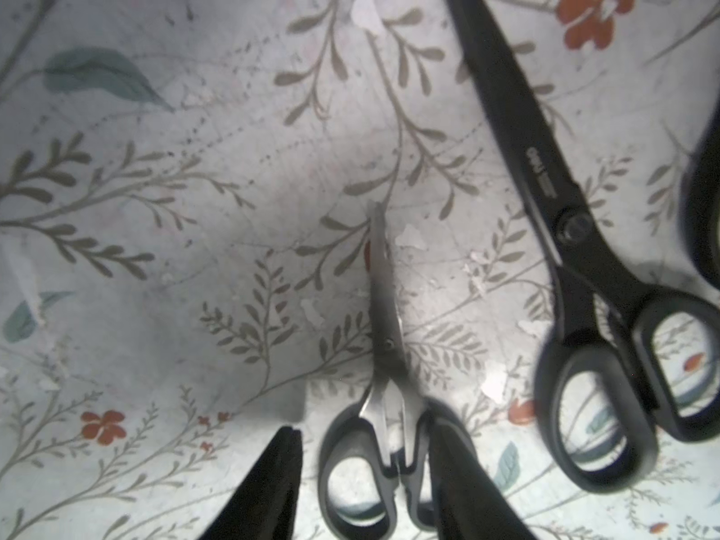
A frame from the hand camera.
Operator: When you look at this photo, can you tell me which of the two, pixel (402,461) or pixel (425,226), is positioned farther away from the camera that took it? Reply in plain English.
Robot: Pixel (402,461) is more distant.
Operator: How far off is pixel (73,487) from whoever took this picture? Reply in plain English.
Robot: 4.0 inches, roughly.
Operator: I want to know how far pixel (231,230) is from the camera. Reply in plain English.
Robot: It's roughly 3.3 inches from the lens.
Operator: I want to know how far pixel (10,269) is from the camera. Reply in plain English.
Robot: Looks like 3.2 inches.
